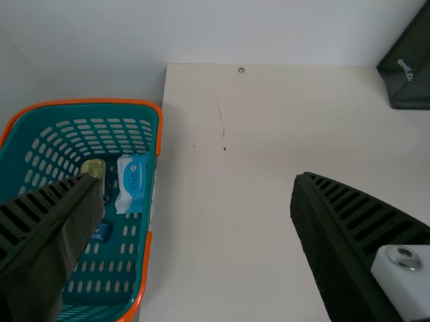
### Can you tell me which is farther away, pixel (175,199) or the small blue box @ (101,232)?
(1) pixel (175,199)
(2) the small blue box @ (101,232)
(2)

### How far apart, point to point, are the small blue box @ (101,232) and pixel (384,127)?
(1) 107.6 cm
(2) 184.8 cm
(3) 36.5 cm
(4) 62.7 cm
(4)

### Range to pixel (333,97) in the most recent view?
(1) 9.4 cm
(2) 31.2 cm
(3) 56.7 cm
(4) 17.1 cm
(3)

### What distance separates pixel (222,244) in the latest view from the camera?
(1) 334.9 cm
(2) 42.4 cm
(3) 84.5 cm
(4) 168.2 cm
(2)

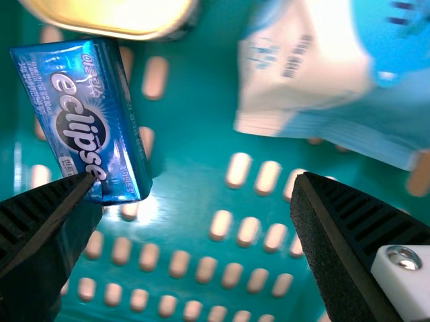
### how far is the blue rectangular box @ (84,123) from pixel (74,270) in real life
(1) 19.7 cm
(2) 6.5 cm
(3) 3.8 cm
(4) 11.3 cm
(4)

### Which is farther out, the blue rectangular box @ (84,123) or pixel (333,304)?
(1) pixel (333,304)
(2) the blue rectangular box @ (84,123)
(2)

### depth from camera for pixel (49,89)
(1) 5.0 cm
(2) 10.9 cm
(2)

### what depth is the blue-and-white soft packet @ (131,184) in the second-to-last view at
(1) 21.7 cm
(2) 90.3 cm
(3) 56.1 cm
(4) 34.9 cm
(3)

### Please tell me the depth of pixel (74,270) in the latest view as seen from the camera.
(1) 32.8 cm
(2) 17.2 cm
(2)

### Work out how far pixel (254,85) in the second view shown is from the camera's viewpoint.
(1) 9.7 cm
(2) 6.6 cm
(1)

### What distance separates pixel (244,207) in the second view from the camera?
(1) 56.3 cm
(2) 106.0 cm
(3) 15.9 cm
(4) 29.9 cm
(3)

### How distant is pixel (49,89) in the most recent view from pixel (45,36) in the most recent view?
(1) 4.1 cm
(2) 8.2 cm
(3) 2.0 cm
(1)

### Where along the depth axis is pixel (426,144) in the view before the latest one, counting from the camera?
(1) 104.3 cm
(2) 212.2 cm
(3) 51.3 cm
(3)

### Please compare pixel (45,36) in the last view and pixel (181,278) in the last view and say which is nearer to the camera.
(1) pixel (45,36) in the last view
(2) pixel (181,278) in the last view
(1)

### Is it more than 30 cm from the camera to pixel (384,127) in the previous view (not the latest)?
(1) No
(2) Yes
(2)

